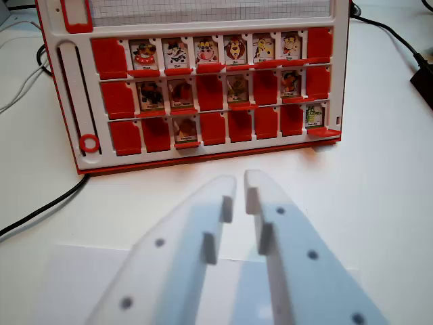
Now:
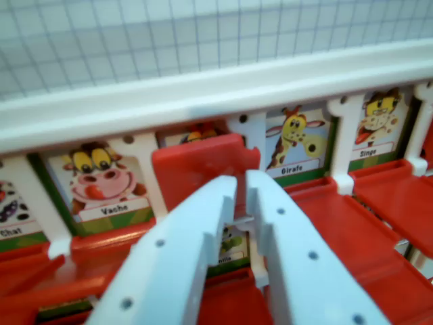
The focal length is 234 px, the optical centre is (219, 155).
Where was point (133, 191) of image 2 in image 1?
[213, 58]
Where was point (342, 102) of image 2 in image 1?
[274, 33]
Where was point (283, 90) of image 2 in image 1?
[256, 26]
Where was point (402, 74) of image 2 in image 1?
[289, 25]
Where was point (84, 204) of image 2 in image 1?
[199, 60]
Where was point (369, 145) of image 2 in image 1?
[288, 55]
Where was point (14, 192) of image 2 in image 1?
[183, 51]
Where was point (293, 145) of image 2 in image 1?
[262, 50]
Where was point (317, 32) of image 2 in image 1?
[265, 13]
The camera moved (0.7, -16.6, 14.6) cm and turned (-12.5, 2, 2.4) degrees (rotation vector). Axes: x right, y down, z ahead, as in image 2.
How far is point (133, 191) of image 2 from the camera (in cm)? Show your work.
Same point in image 1: (213, 58)
Lens distortion: small
Corrected for the turn = (213, 58) rotated by (12.5, -2, -2.4) degrees = (198, -9)
Parallax in y = -9 - 191 = -200 px
Pixels from centre = -9 - 155 = -164 px
Depth = (focal length × move down - pixels from centre × move ahead) / parallax = (234 × (-16.6) - (-164) × 14.6) / (-200) = (-3884.4 - (-2394.4)) / (-200) = -1490 / (-200) = 7.5 cm
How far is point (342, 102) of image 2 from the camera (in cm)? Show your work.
Same point in image 1: (274, 33)
Lens distortion: small
Corrected for the turn = (274, 33) rotated by (12.5, -2, -2.4) degrees = (266, -43)
Parallax in y = -43 - 102 = -145 px
Pixels from centre = -43 - 155 = -198 px
Depth = (focal length × move down - pixels from centre × move ahead) / parallax = (234 × (-16.6) - (-198) × 14.6) / (-145) = (-3884.4 - (-2890.8)) / (-145) = -993.6 / (-145) = 6.9 cm
